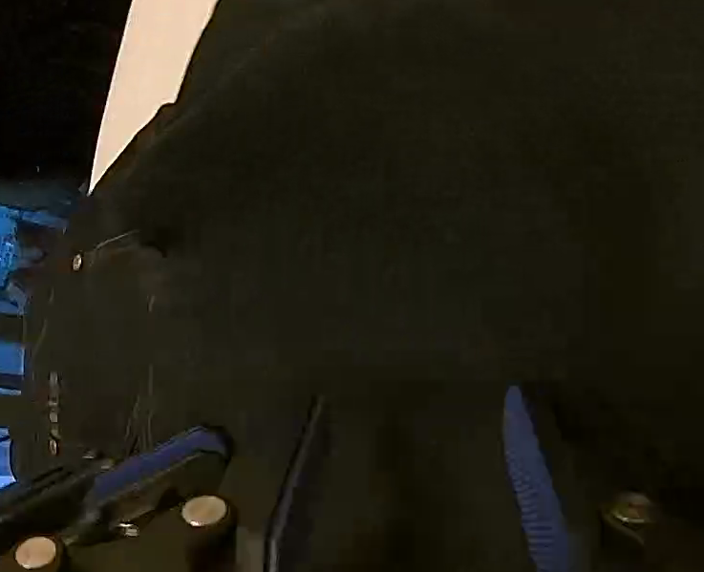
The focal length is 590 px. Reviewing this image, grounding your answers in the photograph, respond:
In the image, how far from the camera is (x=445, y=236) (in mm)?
153

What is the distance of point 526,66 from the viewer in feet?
0.443

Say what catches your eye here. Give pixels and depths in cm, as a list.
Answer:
- pants (559, 159): 13.1 cm

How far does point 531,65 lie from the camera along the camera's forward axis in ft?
0.440

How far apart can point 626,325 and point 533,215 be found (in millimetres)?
35

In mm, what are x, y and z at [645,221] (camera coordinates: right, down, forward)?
(63, -14, 116)

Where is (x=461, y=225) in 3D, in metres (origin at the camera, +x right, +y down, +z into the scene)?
(0.028, -0.015, 0.150)

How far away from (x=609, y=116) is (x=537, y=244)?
35mm

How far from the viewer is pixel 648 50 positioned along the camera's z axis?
0.114 meters

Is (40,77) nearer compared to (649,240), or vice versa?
(649,240)

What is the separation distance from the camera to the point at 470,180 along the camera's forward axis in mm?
148

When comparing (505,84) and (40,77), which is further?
(40,77)

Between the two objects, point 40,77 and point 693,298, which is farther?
point 40,77

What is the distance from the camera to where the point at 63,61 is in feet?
3.528

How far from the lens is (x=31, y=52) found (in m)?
1.030

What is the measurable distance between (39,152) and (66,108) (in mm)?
105

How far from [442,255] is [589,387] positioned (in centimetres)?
5.2

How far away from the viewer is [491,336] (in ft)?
0.462
